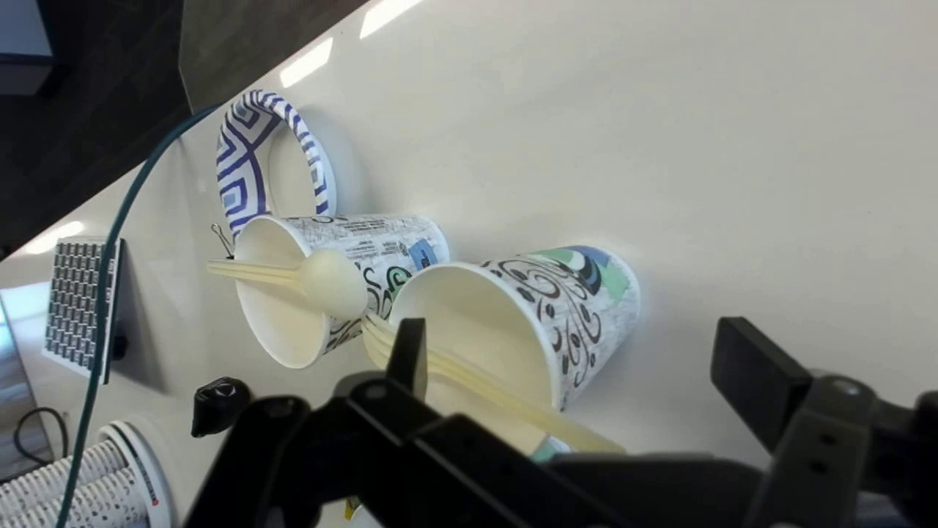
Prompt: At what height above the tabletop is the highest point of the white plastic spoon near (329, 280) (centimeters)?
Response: About 12.4 centimetres

